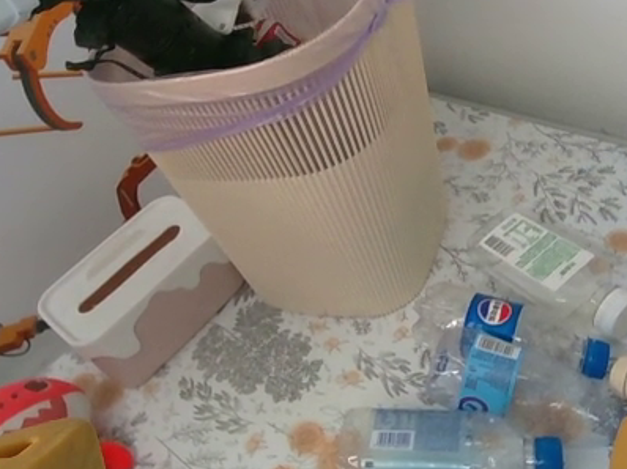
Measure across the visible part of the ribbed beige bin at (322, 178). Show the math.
Real size ≈ 24.7 cm
Edges: (146, 153), (431, 106)
Size in the image = √((431 − 146)² + (153 − 106)²) = 289 px
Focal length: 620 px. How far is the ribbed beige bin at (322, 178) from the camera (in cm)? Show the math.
Distance = focal length × real size ÷ size in the image = 620 × 24.7 ÷ 289 = 53.0 cm
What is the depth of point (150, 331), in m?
0.618
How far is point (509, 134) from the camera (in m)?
0.752
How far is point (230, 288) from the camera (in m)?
0.679
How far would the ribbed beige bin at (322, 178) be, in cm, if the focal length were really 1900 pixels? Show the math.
Distance = focal length × real size ÷ size in the image = 1900 × 24.7 ÷ 289 = 162.4 cm
